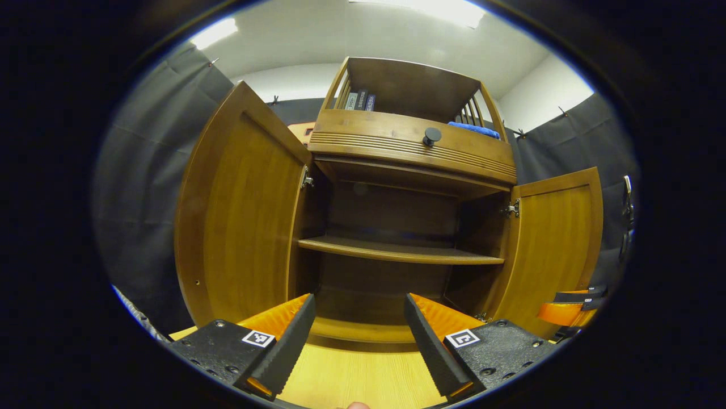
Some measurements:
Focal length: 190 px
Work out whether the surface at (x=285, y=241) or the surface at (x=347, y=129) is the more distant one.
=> the surface at (x=347, y=129)
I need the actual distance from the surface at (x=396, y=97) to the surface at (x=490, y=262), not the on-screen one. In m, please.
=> about 0.902 m
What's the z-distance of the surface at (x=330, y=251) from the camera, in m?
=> about 0.409 m
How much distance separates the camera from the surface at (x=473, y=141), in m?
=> about 0.394 m
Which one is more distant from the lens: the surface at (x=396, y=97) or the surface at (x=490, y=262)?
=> the surface at (x=396, y=97)
